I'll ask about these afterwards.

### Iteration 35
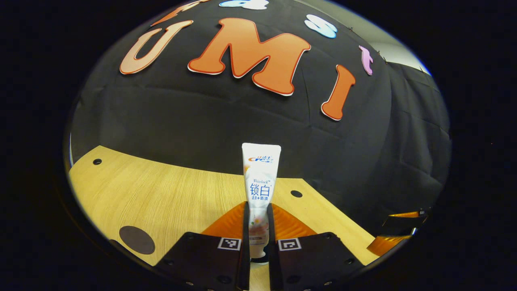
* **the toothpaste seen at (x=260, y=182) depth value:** 5.7 inches

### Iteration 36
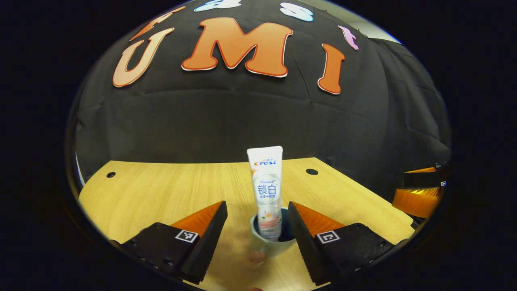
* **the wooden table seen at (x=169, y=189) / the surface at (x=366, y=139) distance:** 51.2 inches

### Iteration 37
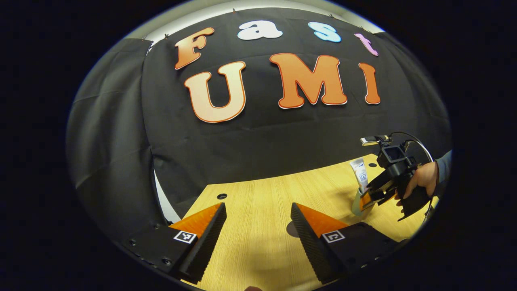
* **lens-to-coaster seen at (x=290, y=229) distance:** 13.7 inches
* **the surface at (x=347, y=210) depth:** 13.9 inches
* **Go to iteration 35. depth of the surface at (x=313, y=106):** 20.6 inches
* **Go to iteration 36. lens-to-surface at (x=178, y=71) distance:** 12.7 inches
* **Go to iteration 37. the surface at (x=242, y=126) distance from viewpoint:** 24.9 inches
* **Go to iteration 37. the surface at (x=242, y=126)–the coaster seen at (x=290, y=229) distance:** 21.8 inches
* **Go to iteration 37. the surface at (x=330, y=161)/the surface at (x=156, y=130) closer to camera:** the surface at (x=156, y=130)
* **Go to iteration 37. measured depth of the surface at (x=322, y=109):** 23.8 inches
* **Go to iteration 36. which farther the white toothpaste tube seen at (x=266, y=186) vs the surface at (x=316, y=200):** the surface at (x=316, y=200)
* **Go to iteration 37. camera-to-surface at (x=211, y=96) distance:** 23.0 inches
